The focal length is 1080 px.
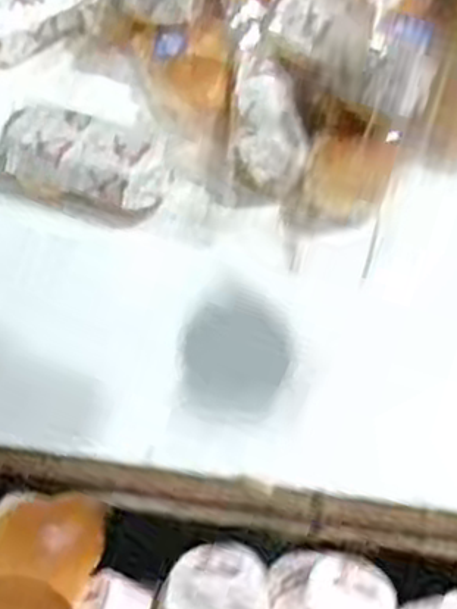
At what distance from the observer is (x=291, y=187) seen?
0.81 metres

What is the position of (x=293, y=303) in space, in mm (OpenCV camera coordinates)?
(45, 0, 764)

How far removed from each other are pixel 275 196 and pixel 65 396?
220mm

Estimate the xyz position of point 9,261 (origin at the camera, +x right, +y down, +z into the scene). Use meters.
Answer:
(-0.165, -0.033, 0.804)

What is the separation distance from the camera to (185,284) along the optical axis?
78.4cm

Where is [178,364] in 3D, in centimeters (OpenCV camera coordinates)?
(-3.4, 4.1, 73.6)

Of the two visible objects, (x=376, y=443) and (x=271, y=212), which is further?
(x=271, y=212)

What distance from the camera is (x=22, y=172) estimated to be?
83.2 cm

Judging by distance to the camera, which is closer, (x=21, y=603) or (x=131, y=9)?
(x=21, y=603)

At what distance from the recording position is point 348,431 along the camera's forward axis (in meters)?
0.68

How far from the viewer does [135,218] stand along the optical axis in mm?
835

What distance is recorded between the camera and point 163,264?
80.1 cm

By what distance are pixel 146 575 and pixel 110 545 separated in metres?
0.03

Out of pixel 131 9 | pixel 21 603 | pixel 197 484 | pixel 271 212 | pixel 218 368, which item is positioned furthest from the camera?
pixel 131 9

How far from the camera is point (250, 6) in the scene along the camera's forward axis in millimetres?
904

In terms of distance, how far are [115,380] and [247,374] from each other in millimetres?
90

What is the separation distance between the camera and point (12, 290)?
78.7cm

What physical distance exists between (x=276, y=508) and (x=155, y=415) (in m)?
0.11

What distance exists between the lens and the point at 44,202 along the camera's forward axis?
0.85 meters

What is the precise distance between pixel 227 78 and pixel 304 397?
28.5 cm

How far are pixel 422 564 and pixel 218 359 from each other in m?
0.20

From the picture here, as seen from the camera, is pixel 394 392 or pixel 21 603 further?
pixel 394 392

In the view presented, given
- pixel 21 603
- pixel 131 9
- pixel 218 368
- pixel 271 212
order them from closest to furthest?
pixel 21 603 < pixel 218 368 < pixel 271 212 < pixel 131 9
